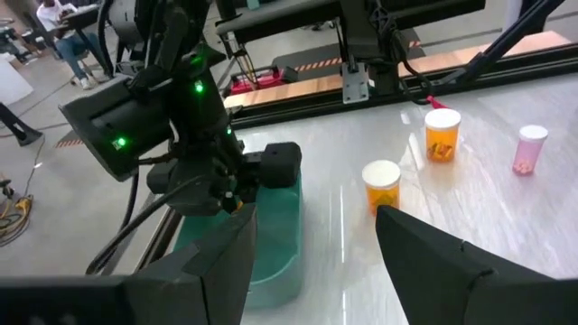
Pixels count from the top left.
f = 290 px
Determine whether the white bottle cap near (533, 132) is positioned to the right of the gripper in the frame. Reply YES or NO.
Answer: YES
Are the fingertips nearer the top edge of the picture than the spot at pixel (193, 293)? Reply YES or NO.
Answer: YES.
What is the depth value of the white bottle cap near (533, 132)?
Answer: The camera depth at the white bottle cap near (533, 132) is 13.4 in.
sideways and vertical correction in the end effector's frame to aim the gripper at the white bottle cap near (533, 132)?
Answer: To line the gripper up with the white bottle cap near (533, 132) in its own frame, it should move 10.7 in to the right and 1.0 in down.
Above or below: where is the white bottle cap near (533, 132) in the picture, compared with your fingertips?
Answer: In the picture, the white bottle cap near (533, 132) is above the fingertips.
